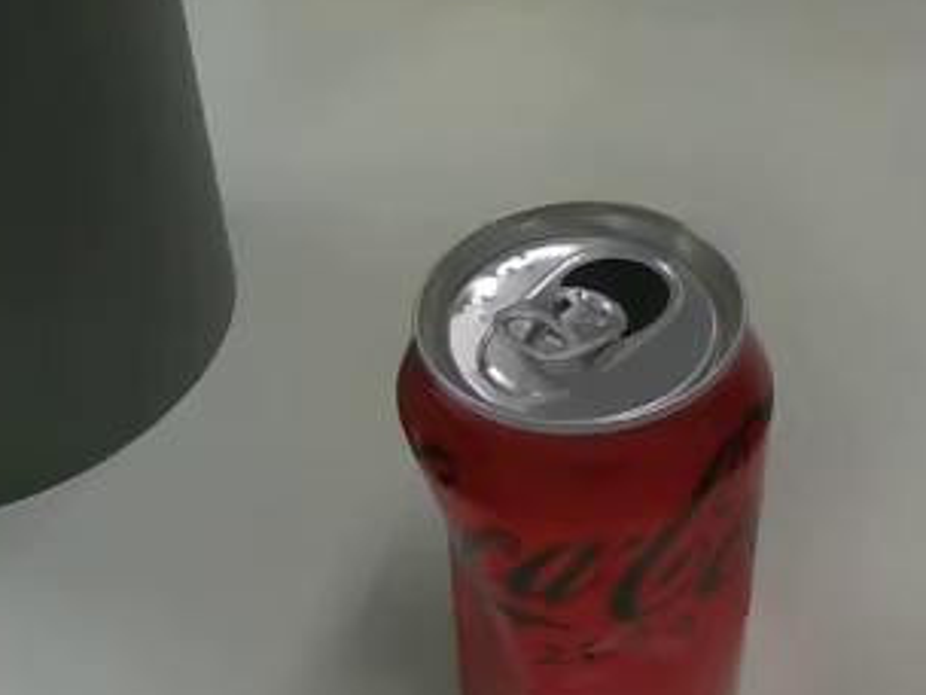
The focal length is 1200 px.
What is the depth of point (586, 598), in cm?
20.2
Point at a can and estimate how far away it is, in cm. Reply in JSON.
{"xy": [592, 498], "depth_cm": 18.6}
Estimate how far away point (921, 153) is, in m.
0.441
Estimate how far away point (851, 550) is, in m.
0.320
